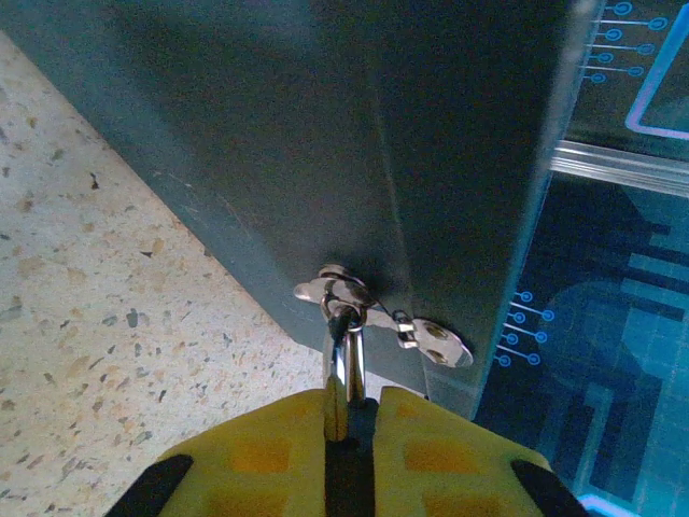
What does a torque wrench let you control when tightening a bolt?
The tightening force, or torque
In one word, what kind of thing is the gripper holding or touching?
Latch
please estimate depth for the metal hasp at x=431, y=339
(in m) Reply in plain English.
The depth of the metal hasp at x=431, y=339 is 0.086 metres.
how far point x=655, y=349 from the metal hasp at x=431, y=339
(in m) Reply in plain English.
In the real scene, point x=655, y=349 and the metal hasp at x=431, y=339 are separated by 0.692 metres, point to point.
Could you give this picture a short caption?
Yellow gripper at a cabinet's metal latch
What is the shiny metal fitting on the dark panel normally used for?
It is normally used to fasten something closed, such as a door or lid.
